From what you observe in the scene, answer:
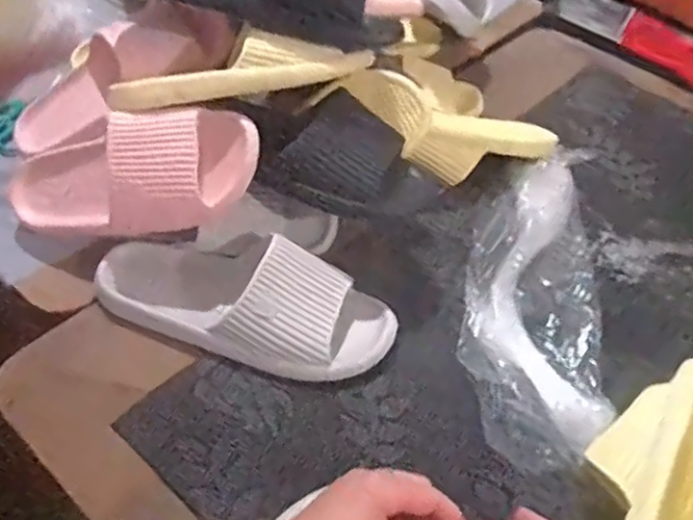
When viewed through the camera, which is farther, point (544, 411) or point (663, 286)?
point (663, 286)

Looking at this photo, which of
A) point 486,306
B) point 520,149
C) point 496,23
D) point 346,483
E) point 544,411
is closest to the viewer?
point 346,483

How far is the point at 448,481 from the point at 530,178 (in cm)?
38.6

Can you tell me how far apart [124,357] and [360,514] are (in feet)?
0.874

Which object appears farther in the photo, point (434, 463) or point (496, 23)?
point (496, 23)

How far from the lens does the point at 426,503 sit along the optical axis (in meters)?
0.474

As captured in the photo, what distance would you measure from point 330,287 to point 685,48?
72.91 inches

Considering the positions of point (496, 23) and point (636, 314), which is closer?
point (636, 314)

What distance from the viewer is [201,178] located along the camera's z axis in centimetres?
61.4

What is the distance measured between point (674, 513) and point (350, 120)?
41.3 centimetres

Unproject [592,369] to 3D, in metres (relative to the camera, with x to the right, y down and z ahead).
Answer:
(0.226, 0.104, 0.677)

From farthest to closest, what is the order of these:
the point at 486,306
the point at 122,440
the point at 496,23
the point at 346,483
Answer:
1. the point at 496,23
2. the point at 486,306
3. the point at 122,440
4. the point at 346,483

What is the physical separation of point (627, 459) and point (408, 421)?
0.568ft

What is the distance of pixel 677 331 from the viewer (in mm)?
743

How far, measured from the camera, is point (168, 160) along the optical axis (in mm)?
604

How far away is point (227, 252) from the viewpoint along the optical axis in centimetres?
67.3

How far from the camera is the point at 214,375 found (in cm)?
61.2

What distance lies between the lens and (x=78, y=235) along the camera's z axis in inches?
26.37

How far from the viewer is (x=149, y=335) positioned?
0.619 meters

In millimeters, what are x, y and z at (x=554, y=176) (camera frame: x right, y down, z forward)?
(234, -93, 840)

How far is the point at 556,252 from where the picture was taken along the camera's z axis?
2.571 ft

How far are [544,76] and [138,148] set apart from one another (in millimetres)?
796

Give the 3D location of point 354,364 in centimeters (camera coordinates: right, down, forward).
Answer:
(0.6, 9.6, 63.5)
